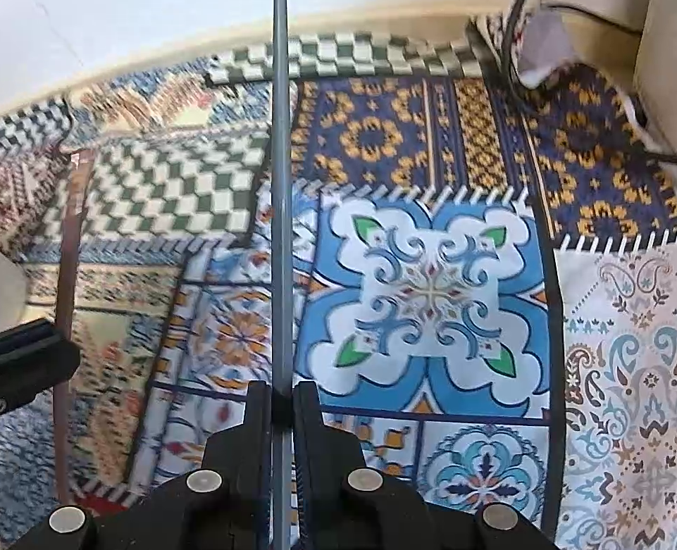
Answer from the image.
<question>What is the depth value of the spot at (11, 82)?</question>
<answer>Its depth is about 35.5cm.</answer>
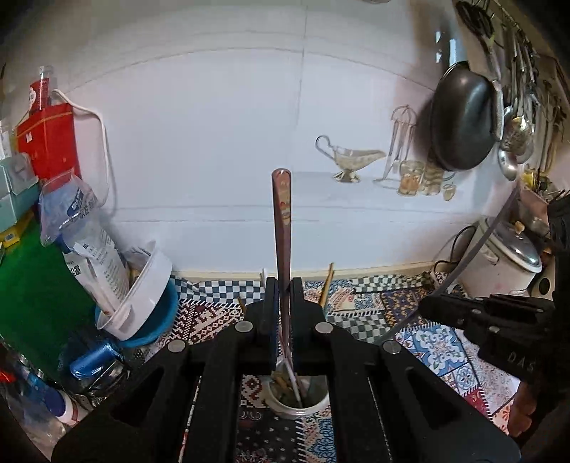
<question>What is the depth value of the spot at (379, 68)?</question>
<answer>Its depth is about 25.9cm.</answer>
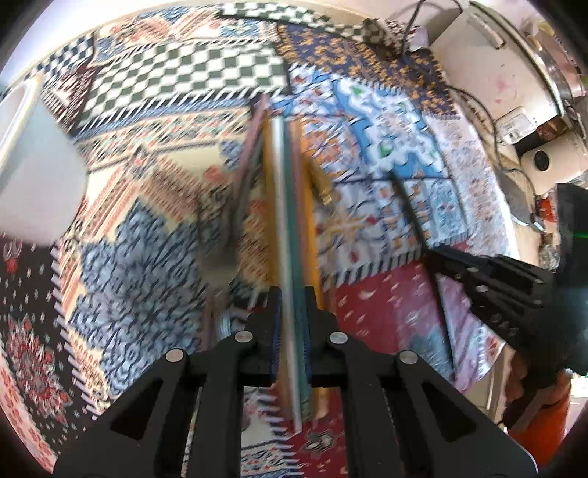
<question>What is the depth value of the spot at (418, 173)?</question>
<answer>Its depth is about 19.5cm.</answer>
